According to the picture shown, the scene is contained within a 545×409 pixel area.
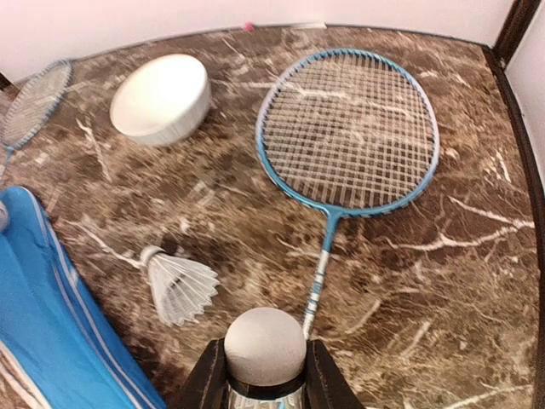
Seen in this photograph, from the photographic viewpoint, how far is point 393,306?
234 millimetres

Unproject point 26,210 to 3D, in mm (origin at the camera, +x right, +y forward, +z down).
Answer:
(-356, 336, 9)

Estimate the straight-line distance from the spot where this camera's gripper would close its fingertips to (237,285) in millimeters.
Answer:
176

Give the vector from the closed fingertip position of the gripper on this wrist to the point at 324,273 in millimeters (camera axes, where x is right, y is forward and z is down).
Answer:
(54, 163, 10)

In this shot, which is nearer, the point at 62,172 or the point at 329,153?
the point at 329,153

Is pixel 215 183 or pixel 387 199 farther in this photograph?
pixel 215 183

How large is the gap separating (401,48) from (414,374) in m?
0.402

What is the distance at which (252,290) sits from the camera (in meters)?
0.262

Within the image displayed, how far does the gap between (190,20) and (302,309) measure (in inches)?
19.16

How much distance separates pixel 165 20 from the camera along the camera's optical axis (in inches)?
17.08

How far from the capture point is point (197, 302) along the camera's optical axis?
0.264 m

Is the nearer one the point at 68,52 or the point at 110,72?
the point at 110,72

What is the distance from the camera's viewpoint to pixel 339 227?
10.64 inches

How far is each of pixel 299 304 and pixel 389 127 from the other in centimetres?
21.3

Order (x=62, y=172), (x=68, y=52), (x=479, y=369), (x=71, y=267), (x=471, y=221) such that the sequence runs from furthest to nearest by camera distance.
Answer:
(x=68, y=52), (x=62, y=172), (x=71, y=267), (x=471, y=221), (x=479, y=369)

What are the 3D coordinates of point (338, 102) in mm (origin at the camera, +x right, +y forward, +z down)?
(87, 322, -120)

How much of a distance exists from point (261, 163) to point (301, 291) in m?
0.139

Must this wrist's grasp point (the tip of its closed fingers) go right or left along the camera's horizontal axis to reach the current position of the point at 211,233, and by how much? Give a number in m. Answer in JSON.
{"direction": "left", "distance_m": 0.054}

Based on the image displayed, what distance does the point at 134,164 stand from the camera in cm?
34.1

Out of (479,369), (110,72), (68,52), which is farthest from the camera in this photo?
(68,52)

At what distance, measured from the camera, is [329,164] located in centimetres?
29.3

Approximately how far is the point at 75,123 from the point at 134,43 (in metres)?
0.203

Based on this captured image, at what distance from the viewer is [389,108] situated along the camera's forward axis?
1.012 feet

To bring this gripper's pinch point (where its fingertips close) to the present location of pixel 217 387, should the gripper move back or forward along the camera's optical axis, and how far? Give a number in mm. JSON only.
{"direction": "back", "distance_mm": 24}

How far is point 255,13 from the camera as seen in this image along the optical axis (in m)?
0.410

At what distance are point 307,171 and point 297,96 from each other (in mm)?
104

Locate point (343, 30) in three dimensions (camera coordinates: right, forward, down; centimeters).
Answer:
(11.8, 37.4, -26.2)
